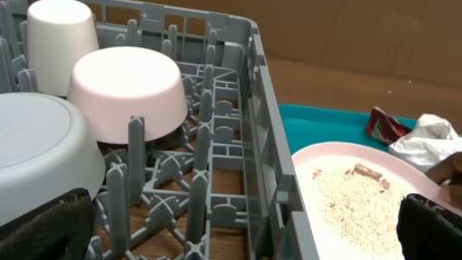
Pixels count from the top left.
**Question:** If the image were cropped to keep only x < width / 2, would the white cup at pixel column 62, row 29 be cut out?
**Answer:** no

**Question:** If this photo were rotated 90 degrees clockwise, would the white cup end up nearer the top or bottom?
**Answer:** top

**Question:** If you cut the picture in two and binned the half without the part of the bowl at pixel column 16, row 153, which half, left or right, did you bin?
**Answer:** right

